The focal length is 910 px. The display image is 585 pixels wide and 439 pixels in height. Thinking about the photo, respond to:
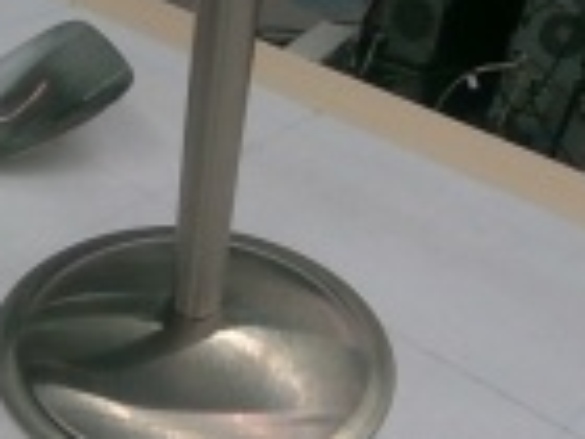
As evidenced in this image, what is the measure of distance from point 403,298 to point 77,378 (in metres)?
0.14

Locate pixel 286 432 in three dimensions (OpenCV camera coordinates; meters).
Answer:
(-0.002, 0.070, 0.294)

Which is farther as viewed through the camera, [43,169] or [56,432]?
[43,169]

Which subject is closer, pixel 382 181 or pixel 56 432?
pixel 56 432

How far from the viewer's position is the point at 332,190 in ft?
1.45

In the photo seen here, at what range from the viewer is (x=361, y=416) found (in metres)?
0.31

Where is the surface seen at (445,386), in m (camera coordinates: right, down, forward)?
(0.054, 0.061, 0.334)

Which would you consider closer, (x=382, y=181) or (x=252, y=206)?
(x=252, y=206)

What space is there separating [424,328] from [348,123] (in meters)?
0.18

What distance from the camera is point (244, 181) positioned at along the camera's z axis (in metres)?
0.44

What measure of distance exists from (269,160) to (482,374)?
6.45 inches

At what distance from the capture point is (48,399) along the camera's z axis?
11.46 inches

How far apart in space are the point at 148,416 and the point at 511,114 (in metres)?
1.62

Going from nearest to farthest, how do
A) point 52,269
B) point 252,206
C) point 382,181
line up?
point 52,269 → point 252,206 → point 382,181

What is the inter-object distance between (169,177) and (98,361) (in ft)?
0.47

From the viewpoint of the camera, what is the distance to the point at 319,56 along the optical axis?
182.1 centimetres

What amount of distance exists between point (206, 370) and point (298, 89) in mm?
276

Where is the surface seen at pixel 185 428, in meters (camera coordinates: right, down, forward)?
(-0.034, 0.068, 0.288)

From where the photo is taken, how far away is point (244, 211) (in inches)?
16.33

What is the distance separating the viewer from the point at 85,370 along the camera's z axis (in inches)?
12.01

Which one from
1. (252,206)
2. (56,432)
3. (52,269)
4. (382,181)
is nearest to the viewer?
(56,432)

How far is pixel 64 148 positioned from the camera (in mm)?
443

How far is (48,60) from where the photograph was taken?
431 mm
